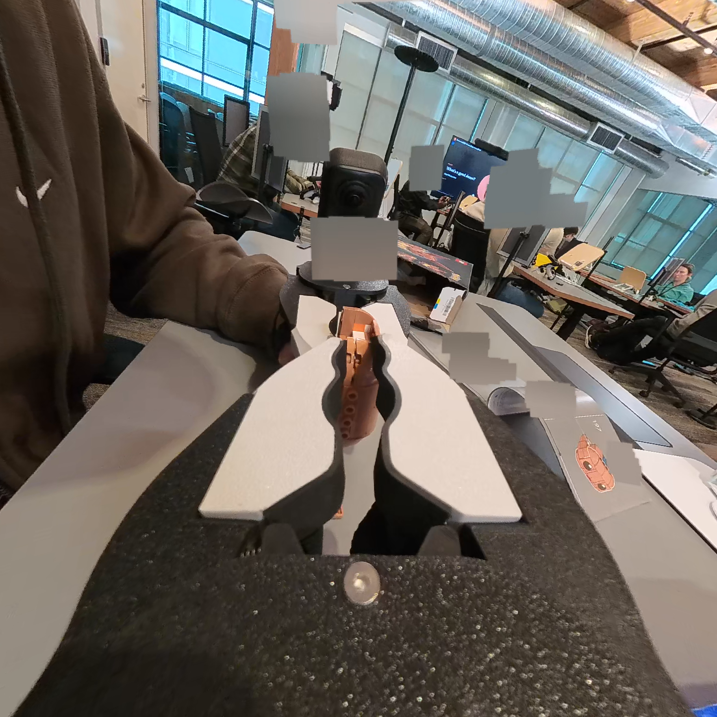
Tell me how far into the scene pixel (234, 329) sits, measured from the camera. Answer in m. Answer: 0.334 m
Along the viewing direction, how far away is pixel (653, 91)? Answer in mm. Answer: 3867 mm
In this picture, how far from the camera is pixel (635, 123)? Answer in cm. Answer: 448.6 cm
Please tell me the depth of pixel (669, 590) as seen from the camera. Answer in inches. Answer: 9.6 in
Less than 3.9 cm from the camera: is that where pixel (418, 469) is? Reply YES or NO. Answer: NO
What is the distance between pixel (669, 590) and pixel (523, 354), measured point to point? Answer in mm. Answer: 395 mm
